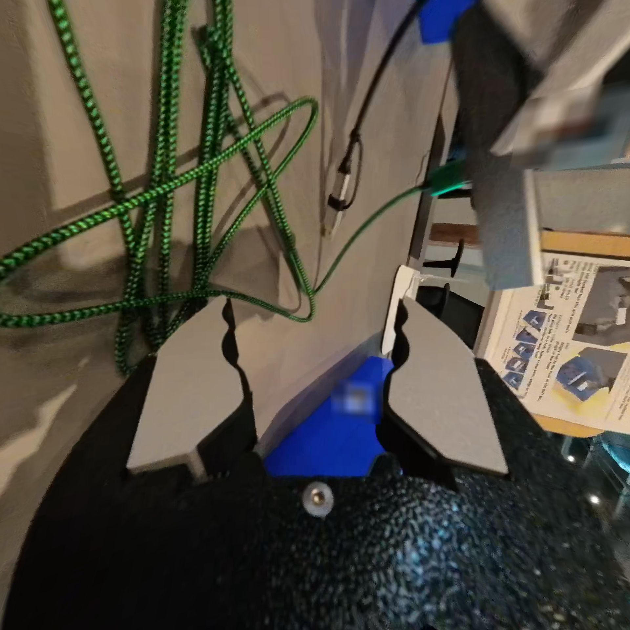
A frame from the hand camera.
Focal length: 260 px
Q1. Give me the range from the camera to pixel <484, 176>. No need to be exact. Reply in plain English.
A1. Along the camera's viewing axis, pixel <484, 176> is 14 cm out.

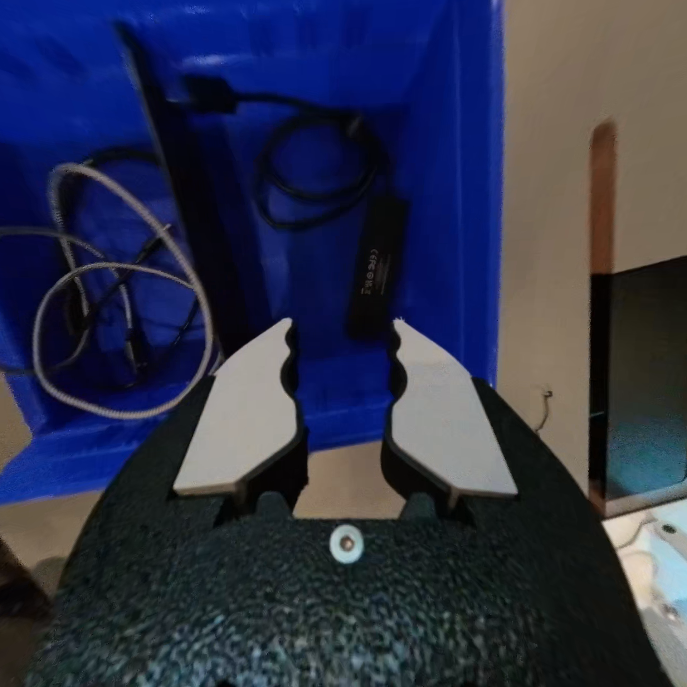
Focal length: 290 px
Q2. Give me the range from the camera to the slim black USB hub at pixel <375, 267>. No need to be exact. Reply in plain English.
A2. Along the camera's viewing axis, the slim black USB hub at pixel <375, 267> is 22 cm out.

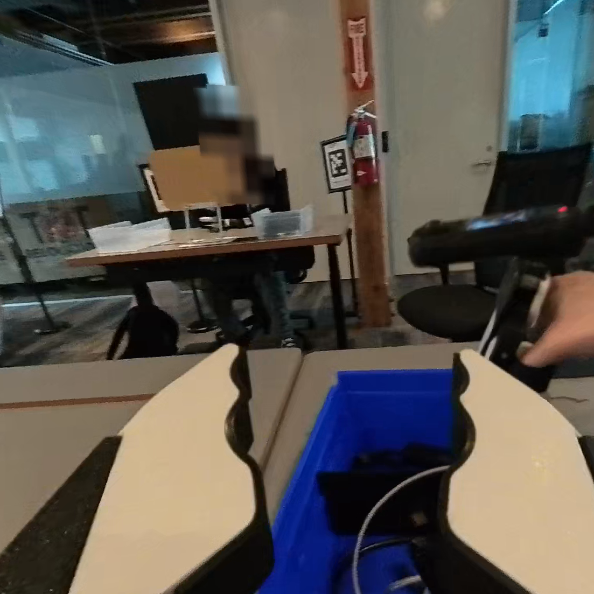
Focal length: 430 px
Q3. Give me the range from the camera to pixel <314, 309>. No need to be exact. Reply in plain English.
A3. Along the camera's viewing axis, pixel <314, 309> is 349 cm out.

